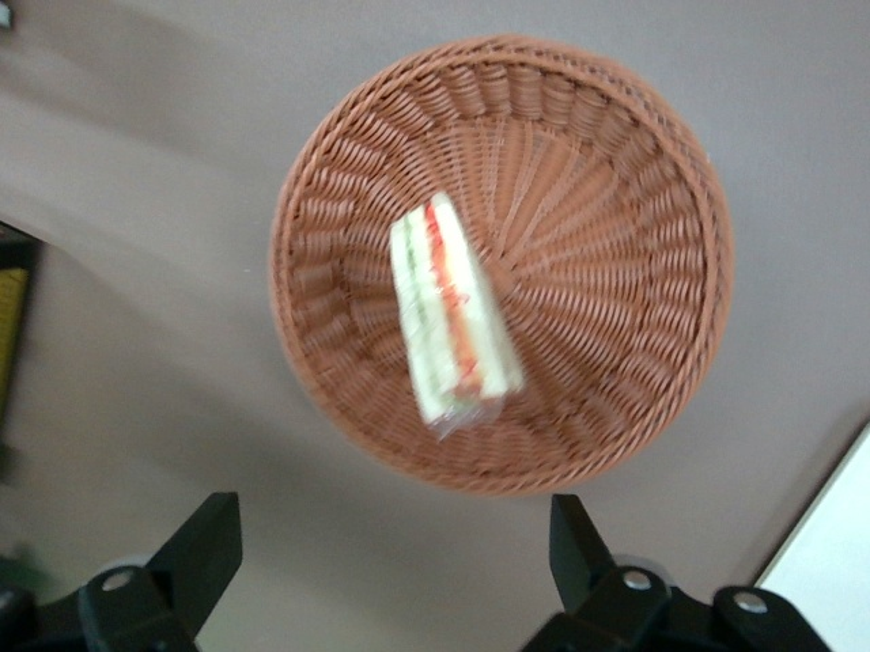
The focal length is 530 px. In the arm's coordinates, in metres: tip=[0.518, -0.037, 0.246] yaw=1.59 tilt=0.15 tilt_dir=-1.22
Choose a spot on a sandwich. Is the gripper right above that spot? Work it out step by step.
Sandwich: at (450, 321)
Where the gripper would land: (447, 381)
Gap right in the picture ≈ -0.001 m
Gap up in the picture ≈ 0.028 m
Picture right, in the arm's axes = (cos(yaw), sin(yaw)) = (cos(1.59), sin(1.59)) = (-0.019, 1.000)
Picture up, in the arm's axes = (-sin(yaw), cos(yaw)) = (-1.000, -0.019)
Move = gap right × picture right + gap up × picture up = -0.001 × (-0.019, 1.000) + 0.028 × (-1.000, -0.019) = (-0.028, -0.002) m
New position = tip + move = (0.518, -0.037) + (-0.028, -0.002) = (0.490, -0.039) m
Length of the move = √((-0.028)² + (-0.002)²) = 0.028 m
Lined up (within 0.02 m)? 0.028 ≥ 0.02, so no
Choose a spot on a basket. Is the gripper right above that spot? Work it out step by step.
Basket: at (639, 177)
Where the gripper would land: (447, 381)
Gap right in the picture ≈ 0.112 m
Gap up in the picture ≈ 0.110 m
Picture right, in the arm's axes = (cos(yaw), sin(yaw)) = (cos(1.59), sin(1.59)) = (-0.019, 1.000)
Picture up, in the arm's axes = (-sin(yaw), cos(yaw)) = (-1.000, -0.019)
Move = gap right × picture right + gap up × picture up = 0.112 × (-0.019, 1.000) + 0.110 × (-1.000, -0.019) = (-0.112, 0.110) m
New position = tip + move = (0.518, -0.037) + (-0.112, 0.110) = (0.406, 0.073) m
Length of the move = √((-0.112)² + 0.110²) = 0.157 m
Lined up (within 0.02 m)? 0.157 ≥ 0.02, so no
